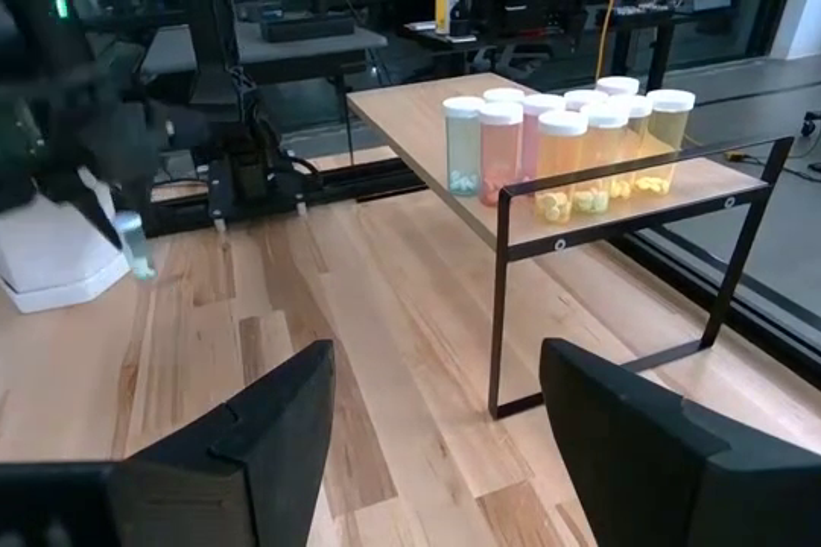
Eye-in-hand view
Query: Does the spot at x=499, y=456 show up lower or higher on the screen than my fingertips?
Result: The spot at x=499, y=456 is lower in the photo.
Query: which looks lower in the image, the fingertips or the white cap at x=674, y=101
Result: In the image, the fingertips appear lower than the white cap at x=674, y=101.
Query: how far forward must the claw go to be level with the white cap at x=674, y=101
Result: Roughly 21.1 centimetres ahead of the tips.
